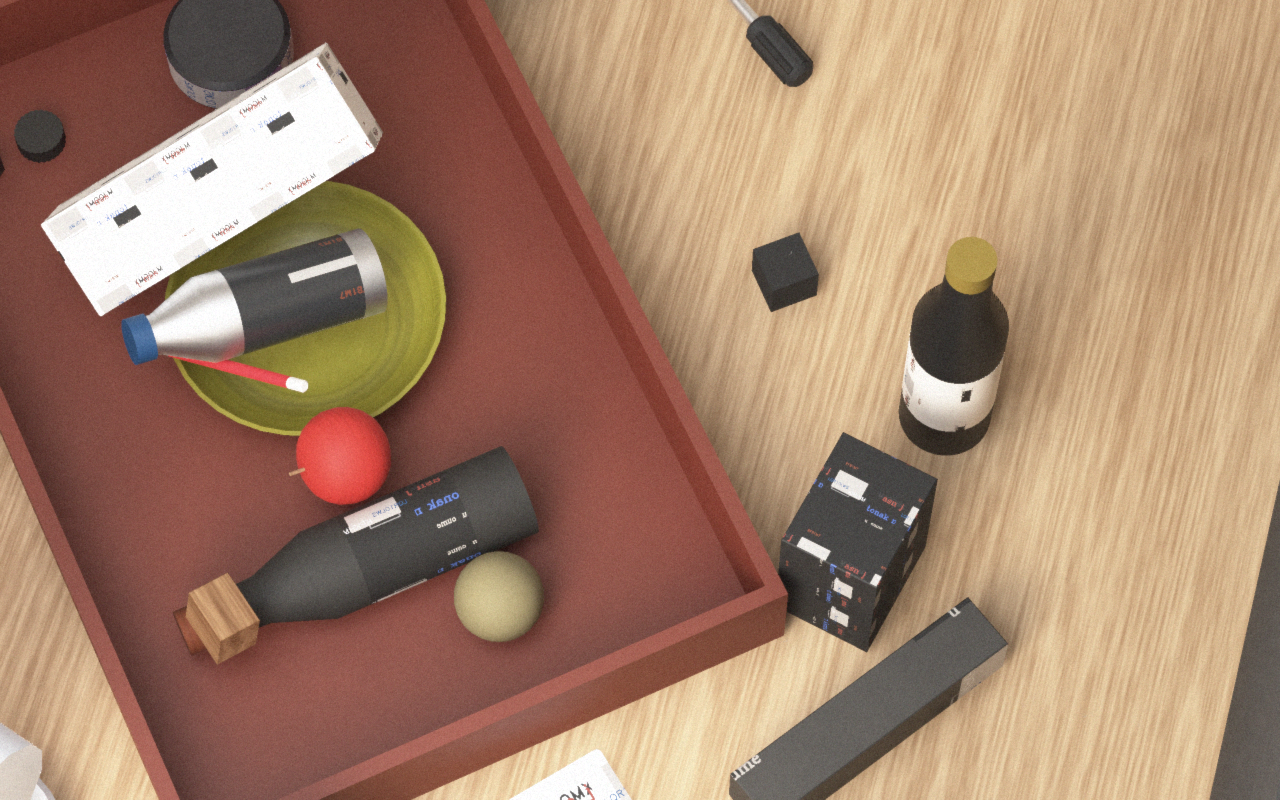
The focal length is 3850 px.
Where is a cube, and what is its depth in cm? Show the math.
Pixel: (785, 272)
Edges: (774, 242), (796, 302)
Apparent size = √((796 − 774)² + (302 − 242)²) = 64 px
Physical size ≈ 4.2 cm
Depth = focal length × physical size / apparent size = 3850 × 4.2 / 64 = 252.7 cm
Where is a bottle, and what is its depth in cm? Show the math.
Pixel: (955, 354)
Edges: (909, 338), (1003, 353)
Apparent size = √((1003 − 909)² + (353 − 338)²) = 95 px
Physical size ≈ 5.9 cm
Depth = focal length × physical size / apparent size = 3850 × 5.9 / 95 = 239.1 cm
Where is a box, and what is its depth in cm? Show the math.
Pixel: (875, 711)
Edges: (845, 688), (891, 749)
Apparent size = √((891 − 845)² + (749 − 688)²) = 76 px
Physical size ≈ 4.9 cm
Depth = focal length × physical size / apparent size = 3850 × 4.9 / 76 = 248.2 cm
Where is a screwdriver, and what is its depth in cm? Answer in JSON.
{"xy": [775, 46], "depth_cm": 258.1}
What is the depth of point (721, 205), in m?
2.559
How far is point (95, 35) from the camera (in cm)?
260.8
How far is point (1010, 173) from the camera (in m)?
2.568
